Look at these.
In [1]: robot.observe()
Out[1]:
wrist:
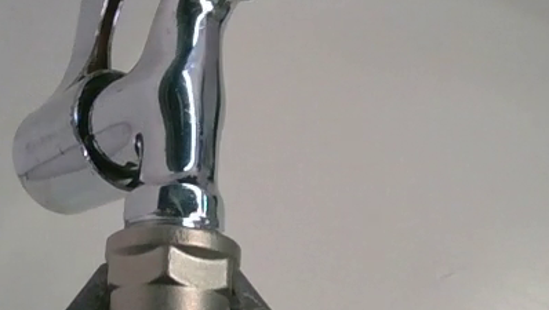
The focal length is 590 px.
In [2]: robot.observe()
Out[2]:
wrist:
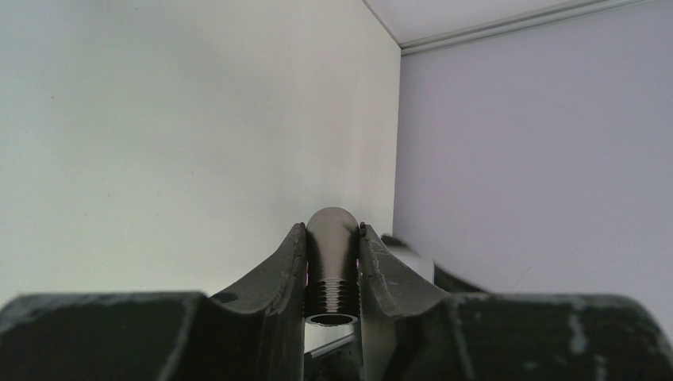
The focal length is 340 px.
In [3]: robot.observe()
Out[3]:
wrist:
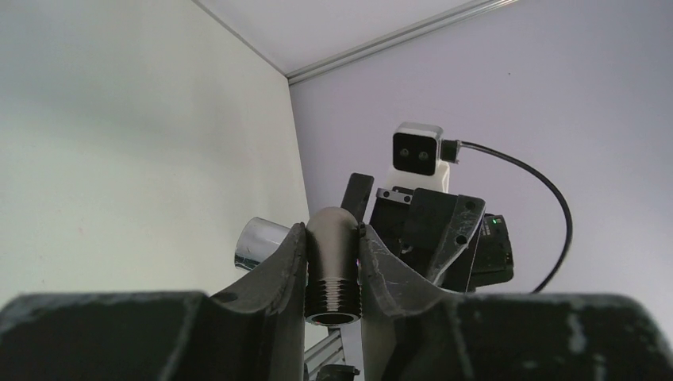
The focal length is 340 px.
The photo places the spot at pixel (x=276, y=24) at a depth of 0.796 metres.
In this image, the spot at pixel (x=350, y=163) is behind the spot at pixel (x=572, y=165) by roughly 0.177 metres.
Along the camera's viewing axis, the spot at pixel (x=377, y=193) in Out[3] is 0.322 metres out.
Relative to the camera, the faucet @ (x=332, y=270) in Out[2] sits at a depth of 0.121 metres.
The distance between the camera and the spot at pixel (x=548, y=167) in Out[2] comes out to 0.754 metres.
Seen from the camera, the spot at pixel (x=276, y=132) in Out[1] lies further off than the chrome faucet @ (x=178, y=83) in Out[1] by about 0.263 metres.
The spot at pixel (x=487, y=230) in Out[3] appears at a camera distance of 0.338 metres.
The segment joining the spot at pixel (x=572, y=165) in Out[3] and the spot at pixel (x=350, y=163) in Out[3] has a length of 0.522 metres.
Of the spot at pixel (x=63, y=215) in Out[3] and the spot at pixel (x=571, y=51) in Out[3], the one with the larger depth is the spot at pixel (x=571, y=51) in Out[3].
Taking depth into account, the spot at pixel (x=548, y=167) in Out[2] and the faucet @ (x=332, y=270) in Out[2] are 0.794 metres apart.
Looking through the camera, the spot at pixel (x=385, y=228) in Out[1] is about 0.361 metres away.
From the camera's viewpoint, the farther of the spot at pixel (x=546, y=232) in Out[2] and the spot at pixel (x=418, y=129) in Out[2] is the spot at pixel (x=418, y=129) in Out[2].
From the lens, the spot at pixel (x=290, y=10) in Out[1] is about 0.424 metres away.
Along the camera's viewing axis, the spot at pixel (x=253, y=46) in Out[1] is 0.409 metres out.
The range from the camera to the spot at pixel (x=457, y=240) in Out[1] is 0.362 metres.
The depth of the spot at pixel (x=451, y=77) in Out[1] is 0.410 metres.
